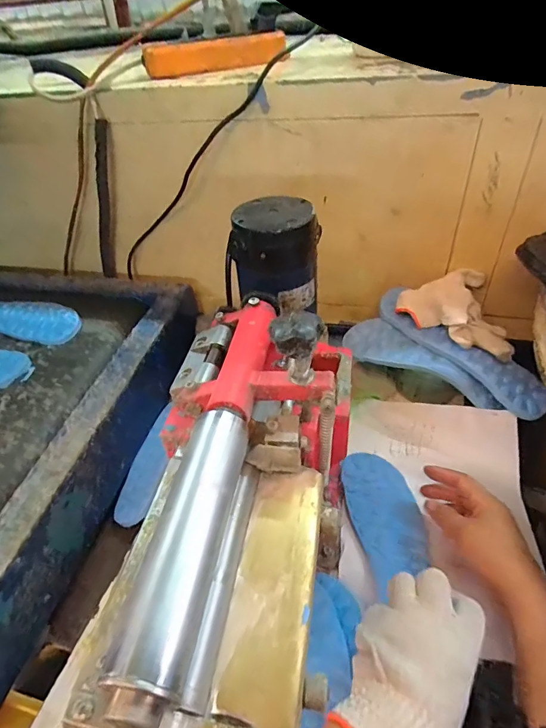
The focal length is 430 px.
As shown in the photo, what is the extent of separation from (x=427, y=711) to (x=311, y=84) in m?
0.59

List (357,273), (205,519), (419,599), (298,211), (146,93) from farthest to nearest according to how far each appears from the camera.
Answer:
(357,273) > (146,93) > (298,211) > (419,599) > (205,519)

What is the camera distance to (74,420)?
1.637ft

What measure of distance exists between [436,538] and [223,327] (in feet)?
1.04

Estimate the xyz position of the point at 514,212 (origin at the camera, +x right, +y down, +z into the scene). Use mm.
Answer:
(295, -184, 522)

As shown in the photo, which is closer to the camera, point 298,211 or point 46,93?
point 298,211

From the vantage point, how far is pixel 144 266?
28.46 inches

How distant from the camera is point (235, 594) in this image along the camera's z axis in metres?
0.26

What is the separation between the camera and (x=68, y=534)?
1.502 feet

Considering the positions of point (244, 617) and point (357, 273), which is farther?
point (357, 273)

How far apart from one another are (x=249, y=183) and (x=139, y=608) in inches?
20.60

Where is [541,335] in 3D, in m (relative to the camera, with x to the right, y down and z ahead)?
(0.287, -0.030, 0.458)

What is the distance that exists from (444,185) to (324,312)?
9.75 inches

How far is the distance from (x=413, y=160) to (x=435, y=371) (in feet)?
0.84

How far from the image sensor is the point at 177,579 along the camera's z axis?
0.733 ft

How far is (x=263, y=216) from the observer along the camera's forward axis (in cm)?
44.0

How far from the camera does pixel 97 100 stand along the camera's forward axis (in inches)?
21.96

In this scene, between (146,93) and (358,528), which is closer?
(358,528)

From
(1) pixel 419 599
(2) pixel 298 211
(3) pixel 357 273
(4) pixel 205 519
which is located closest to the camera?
(4) pixel 205 519

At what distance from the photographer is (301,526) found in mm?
290

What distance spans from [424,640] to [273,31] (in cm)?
71.5

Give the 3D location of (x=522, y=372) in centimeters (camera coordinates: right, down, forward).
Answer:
(30.4, 1.1, 52.2)

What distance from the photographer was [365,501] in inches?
19.25
